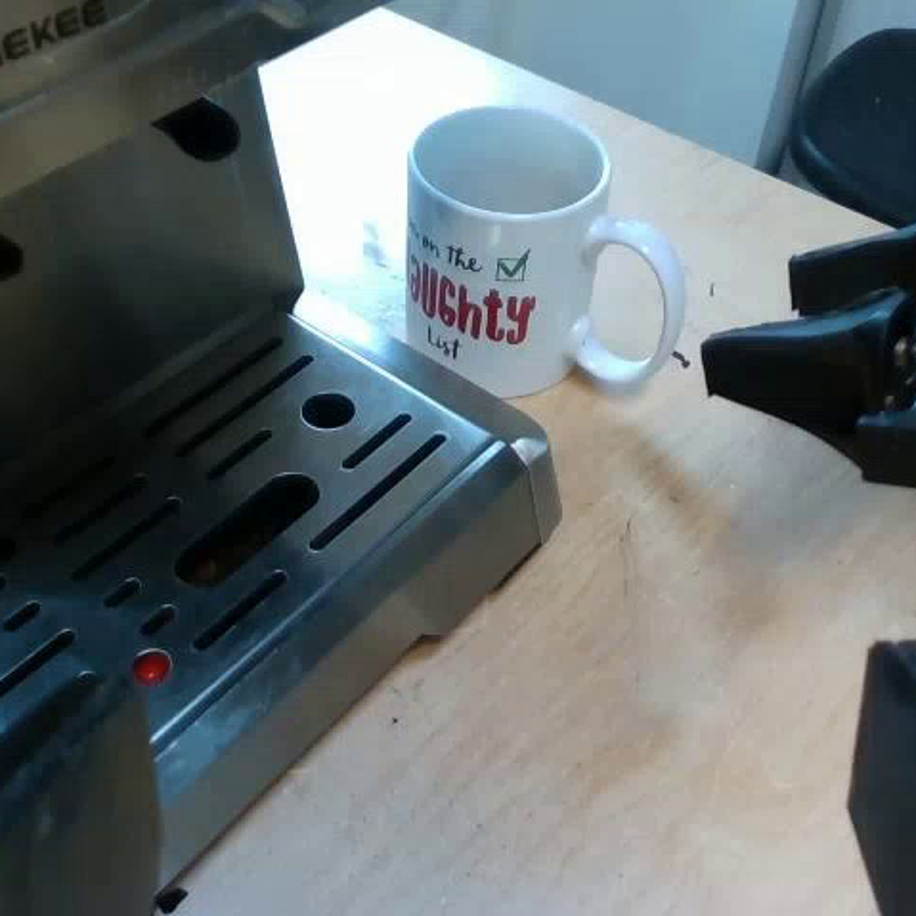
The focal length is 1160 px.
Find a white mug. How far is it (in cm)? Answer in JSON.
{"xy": [513, 228], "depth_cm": 43.0}
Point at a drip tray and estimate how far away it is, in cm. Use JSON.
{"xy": [253, 532], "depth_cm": 37.2}
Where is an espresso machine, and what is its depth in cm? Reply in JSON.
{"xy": [159, 515], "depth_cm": 37.1}
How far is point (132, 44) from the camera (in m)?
0.204
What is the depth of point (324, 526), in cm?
36.9
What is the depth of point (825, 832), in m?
0.369
